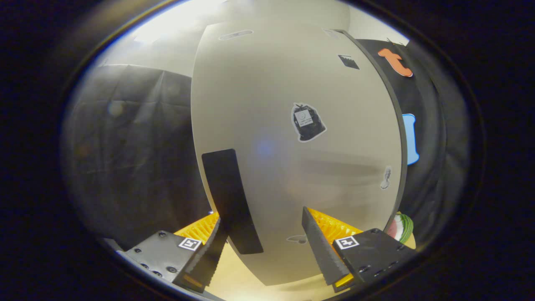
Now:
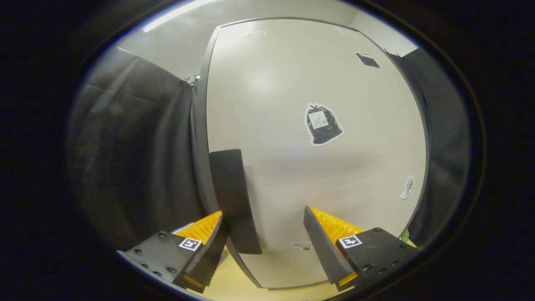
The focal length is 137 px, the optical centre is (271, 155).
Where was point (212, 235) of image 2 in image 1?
on the gripper
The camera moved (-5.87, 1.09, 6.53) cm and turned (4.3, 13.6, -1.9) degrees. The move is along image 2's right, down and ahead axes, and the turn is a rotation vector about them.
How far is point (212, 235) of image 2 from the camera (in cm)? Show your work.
Match in image 1: it moves with the camera, so can't triangulate
Depth ~ 8.3 cm
